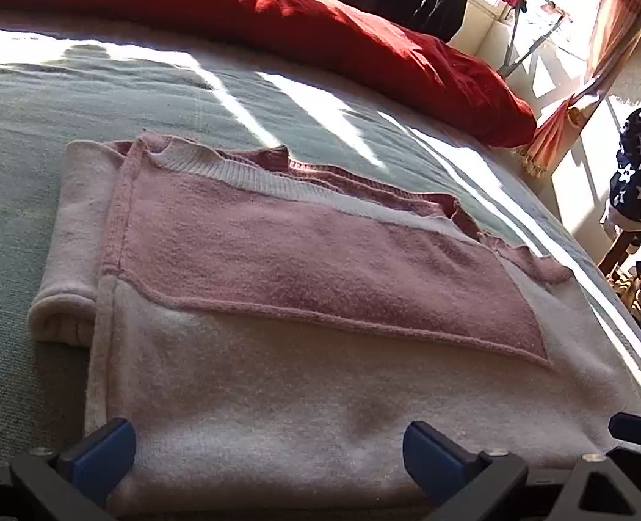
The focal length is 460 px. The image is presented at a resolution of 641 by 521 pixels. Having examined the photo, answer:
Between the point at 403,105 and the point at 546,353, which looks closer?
the point at 546,353

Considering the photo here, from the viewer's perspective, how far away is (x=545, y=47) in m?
2.191

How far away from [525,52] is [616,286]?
69.55 inches

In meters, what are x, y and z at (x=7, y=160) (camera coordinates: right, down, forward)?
(-0.205, -0.074, 0.248)

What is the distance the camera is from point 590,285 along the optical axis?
2.017ft

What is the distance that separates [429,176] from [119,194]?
430 millimetres

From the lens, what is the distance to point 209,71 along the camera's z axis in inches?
22.42

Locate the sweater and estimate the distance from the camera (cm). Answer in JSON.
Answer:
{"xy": [293, 335], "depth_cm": 21.2}

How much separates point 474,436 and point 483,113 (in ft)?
3.213

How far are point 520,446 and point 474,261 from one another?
0.538 feet

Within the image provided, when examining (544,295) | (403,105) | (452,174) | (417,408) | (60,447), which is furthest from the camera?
(403,105)

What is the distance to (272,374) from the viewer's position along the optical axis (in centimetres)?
19.5

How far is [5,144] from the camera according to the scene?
26.0cm

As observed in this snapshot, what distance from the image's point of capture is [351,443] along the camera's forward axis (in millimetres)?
190

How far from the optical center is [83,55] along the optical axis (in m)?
0.472

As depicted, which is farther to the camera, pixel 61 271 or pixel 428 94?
pixel 428 94

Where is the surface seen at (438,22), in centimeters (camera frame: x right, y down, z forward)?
(53.0, -103.8, 174.2)

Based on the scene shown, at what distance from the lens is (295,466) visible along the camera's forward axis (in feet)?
0.549
